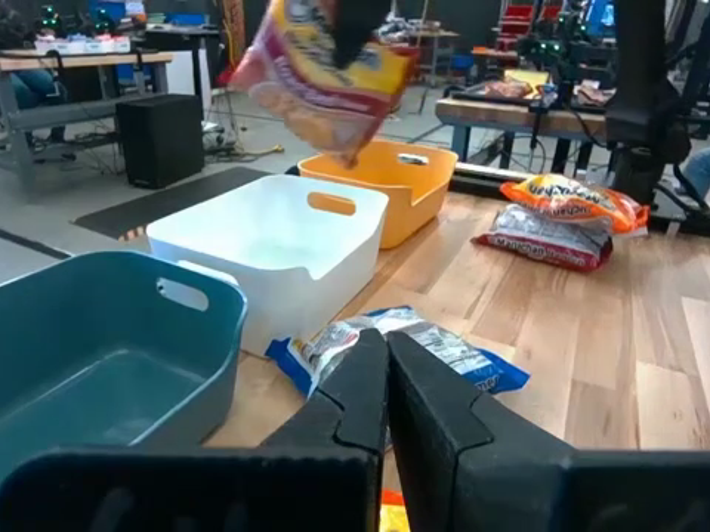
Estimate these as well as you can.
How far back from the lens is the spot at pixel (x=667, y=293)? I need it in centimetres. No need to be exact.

Its depth is about 49 cm.

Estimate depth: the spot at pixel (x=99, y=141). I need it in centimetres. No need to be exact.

About 359 cm from the camera.

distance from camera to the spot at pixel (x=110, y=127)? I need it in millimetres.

Close to 3902 mm.

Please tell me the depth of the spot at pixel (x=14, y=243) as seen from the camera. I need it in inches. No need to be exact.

Maybe 99 in.

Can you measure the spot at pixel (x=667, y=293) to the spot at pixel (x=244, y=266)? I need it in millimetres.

roughly 425 mm

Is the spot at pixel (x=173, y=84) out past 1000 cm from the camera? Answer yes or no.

no

